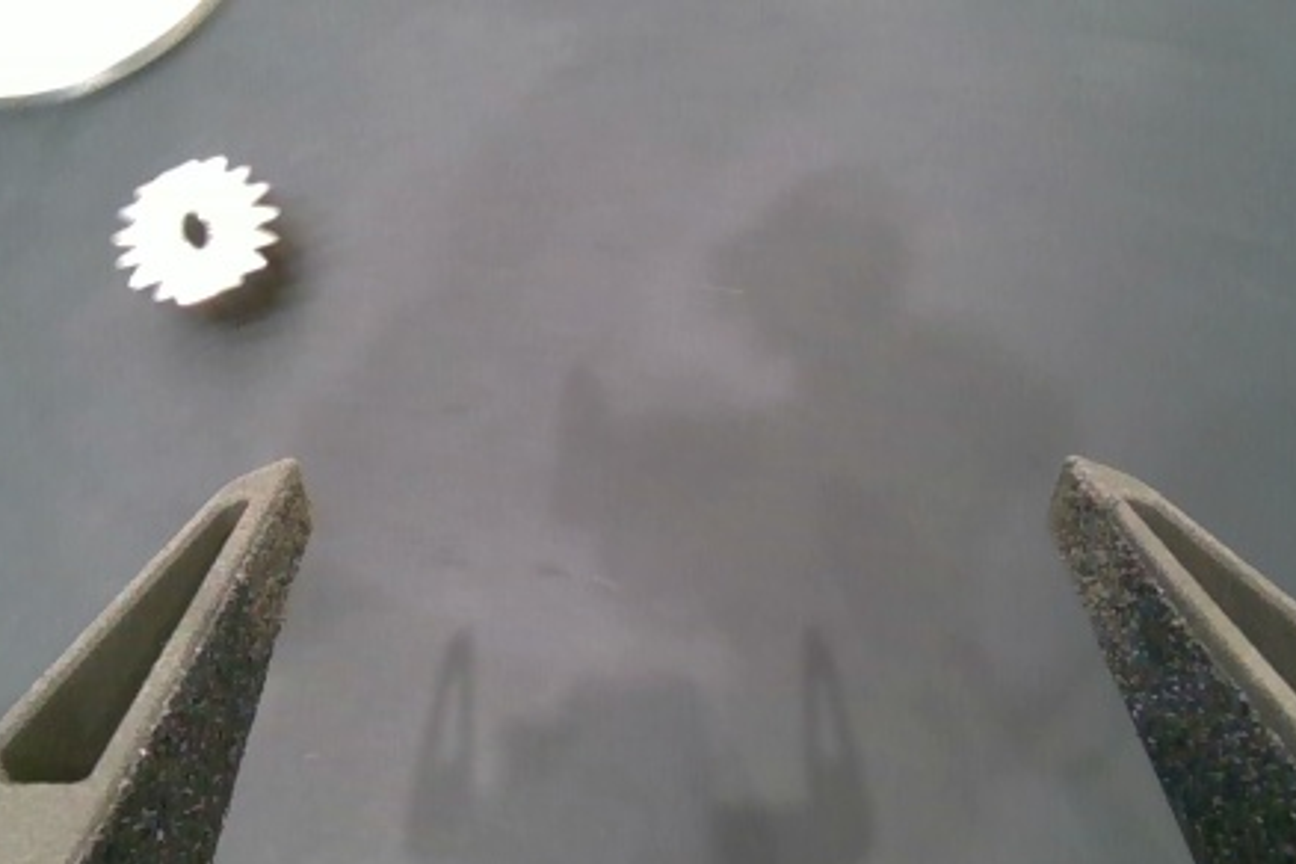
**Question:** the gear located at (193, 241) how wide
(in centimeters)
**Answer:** 4.5 centimeters

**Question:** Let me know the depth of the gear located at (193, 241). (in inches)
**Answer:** 11.2 inches

